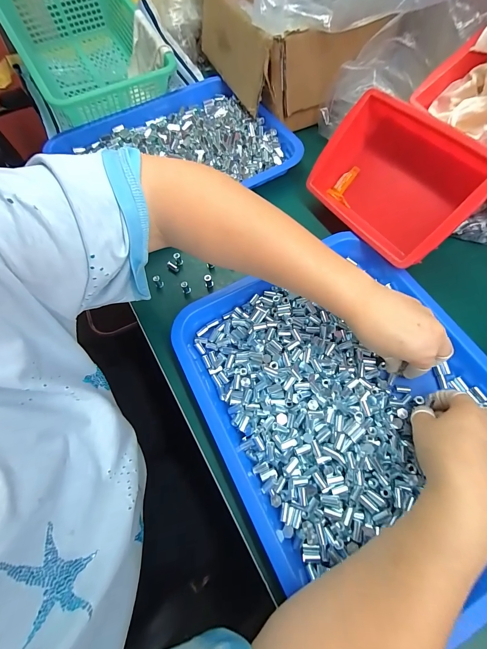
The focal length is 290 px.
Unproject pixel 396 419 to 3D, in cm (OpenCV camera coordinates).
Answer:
(16.0, 10.0, 30.4)

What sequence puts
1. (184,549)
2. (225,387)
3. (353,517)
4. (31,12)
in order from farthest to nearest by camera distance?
(31,12) → (184,549) → (225,387) → (353,517)

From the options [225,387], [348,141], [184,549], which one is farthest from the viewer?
[184,549]

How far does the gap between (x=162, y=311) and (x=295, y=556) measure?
328 millimetres

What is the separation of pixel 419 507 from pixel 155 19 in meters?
0.93

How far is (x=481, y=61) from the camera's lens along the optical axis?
1.178ft

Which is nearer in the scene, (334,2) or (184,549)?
(334,2)

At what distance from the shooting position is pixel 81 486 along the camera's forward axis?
27.6cm

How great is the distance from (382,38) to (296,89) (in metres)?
0.14

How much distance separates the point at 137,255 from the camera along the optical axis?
0.26 metres

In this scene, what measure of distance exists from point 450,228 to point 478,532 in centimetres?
28.6

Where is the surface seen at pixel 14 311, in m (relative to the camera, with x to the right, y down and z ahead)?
(-0.173, -0.010, 0.220)

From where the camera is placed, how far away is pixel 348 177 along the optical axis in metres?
0.45

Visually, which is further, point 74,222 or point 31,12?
point 31,12

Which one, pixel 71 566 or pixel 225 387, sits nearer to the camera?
pixel 71 566

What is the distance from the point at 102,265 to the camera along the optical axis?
9.55 inches

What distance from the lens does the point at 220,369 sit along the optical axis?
14.11 inches

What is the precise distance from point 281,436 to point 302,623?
0.14 meters

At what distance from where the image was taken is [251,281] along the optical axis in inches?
14.94

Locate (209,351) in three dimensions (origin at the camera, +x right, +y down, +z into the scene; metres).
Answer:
(-0.043, 0.034, 0.370)

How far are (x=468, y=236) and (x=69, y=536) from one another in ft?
1.90

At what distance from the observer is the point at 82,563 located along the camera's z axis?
0.770 ft

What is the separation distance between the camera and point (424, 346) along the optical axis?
0.892ft
